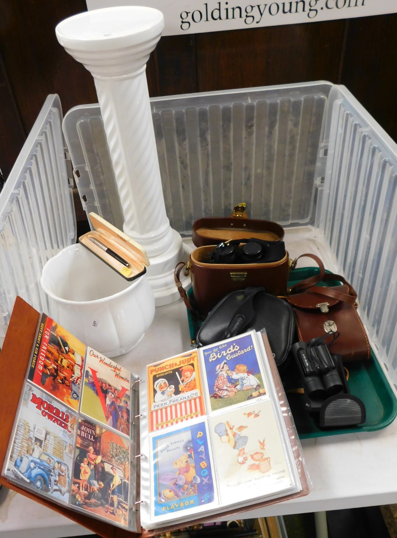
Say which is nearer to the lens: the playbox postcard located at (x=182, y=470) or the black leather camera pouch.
the playbox postcard

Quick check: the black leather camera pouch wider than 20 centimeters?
no

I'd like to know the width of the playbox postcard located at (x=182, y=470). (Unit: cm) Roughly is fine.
9 centimeters

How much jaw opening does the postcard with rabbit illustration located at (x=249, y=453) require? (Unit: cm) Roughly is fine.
11 centimeters

